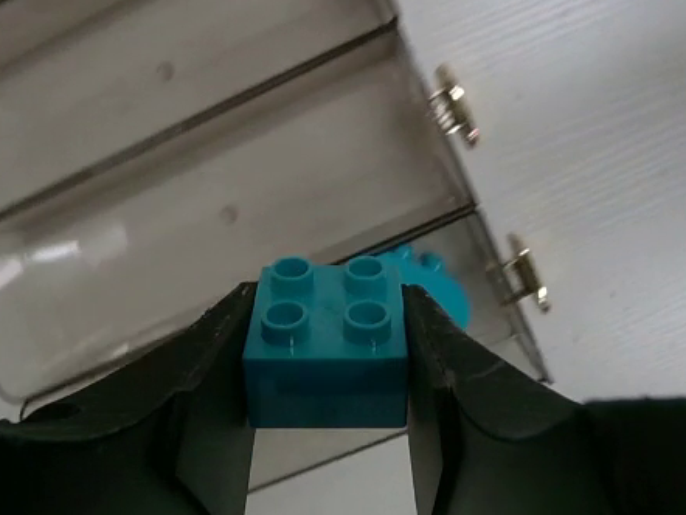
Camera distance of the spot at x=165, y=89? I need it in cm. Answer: Approximately 30.6 centimetres.
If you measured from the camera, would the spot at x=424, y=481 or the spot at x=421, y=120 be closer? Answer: The spot at x=424, y=481.
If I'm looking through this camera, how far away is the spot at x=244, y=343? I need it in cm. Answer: Approximately 12.0 centimetres.
